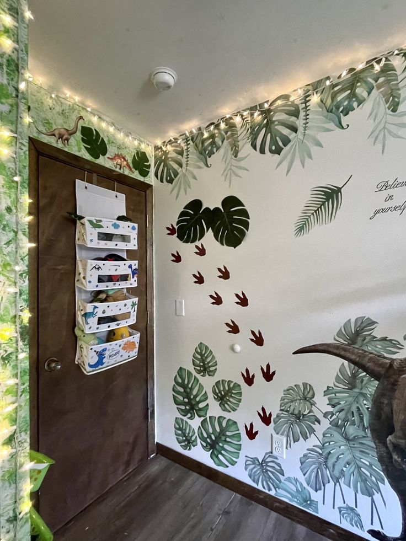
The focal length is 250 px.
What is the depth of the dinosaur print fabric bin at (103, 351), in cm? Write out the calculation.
Edges: (76, 353), (138, 352)
Physical size ≈ 38.3 cm
Size in the image = √((138 − 76)² + (353 − 352)²) = 62 px
Distance from the camera = focal length × physical size ÷ size in the image = 250 × 38.3 ÷ 62 = 154.4 cm
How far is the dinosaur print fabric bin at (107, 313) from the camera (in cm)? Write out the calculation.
Edges: (76, 316), (136, 313)
Physical size ≈ 37.1 cm
Size in the image = √((136 − 76)² + (316 − 313)²) = 60 px
Distance from the camera = focal length × physical size ÷ size in the image = 250 × 37.1 ÷ 60 = 154.6 cm
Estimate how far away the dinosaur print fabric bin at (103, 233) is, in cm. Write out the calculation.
Edges: (76, 231), (137, 237)
Physical size ≈ 37.9 cm
Size in the image = √((137 − 76)² + (237 − 231)²) = 61 px
Distance from the camera = focal length × physical size ÷ size in the image = 250 × 37.9 ÷ 61 = 155.3 cm
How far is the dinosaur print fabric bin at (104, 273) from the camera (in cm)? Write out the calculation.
Edges: (75, 274), (137, 276)
Physical size ≈ 38.1 cm
Size in the image = √((137 − 75)² + (276 − 274)²) = 62 px
Distance from the camera = focal length × physical size ÷ size in the image = 250 × 38.1 ÷ 62 = 153.6 cm
